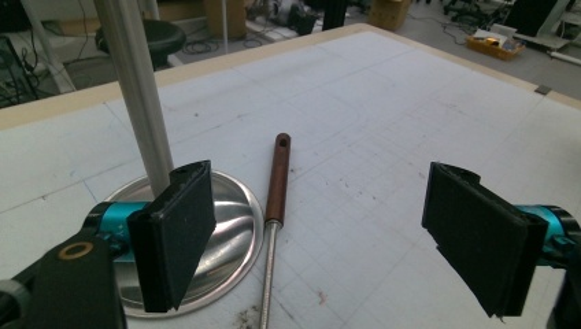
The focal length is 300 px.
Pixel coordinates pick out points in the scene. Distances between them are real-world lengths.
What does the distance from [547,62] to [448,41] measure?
83.4cm

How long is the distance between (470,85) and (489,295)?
1.847 feet

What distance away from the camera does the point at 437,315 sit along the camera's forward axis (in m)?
0.218

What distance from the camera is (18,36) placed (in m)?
2.038

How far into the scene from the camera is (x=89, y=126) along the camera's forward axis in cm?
34.7

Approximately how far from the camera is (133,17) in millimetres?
139

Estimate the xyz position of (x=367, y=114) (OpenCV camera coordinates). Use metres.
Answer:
(0.109, -0.071, 0.422)

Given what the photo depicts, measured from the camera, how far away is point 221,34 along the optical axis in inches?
88.99

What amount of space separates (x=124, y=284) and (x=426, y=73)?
568 millimetres

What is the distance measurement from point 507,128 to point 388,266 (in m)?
0.330

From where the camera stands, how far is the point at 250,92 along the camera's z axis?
17.30 inches

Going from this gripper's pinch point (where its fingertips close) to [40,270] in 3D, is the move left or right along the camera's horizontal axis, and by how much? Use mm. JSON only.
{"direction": "left", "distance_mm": 56}

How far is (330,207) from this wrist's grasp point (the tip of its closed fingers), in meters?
0.179

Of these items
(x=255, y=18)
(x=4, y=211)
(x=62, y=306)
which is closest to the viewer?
(x=62, y=306)

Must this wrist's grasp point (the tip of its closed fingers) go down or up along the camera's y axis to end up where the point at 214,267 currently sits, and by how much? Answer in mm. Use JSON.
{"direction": "down", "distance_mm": 72}

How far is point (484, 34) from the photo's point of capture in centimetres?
264.0

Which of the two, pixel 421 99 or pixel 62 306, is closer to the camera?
pixel 62 306

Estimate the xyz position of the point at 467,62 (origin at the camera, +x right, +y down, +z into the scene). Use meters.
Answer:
(0.394, -0.227, 0.656)

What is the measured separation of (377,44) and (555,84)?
247.1 centimetres

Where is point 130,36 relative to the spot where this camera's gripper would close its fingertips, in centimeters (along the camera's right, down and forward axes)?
(-8.7, -6.9, 2.9)

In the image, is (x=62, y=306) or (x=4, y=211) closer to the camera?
(x=62, y=306)

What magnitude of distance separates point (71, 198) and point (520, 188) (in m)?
0.462

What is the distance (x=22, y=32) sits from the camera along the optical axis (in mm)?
2100

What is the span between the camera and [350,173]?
1.070 ft

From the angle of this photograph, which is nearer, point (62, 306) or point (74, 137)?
point (62, 306)

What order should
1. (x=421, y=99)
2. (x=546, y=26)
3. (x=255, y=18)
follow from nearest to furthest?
1. (x=421, y=99)
2. (x=255, y=18)
3. (x=546, y=26)

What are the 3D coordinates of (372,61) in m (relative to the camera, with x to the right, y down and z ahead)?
(0.156, -0.199, 0.570)
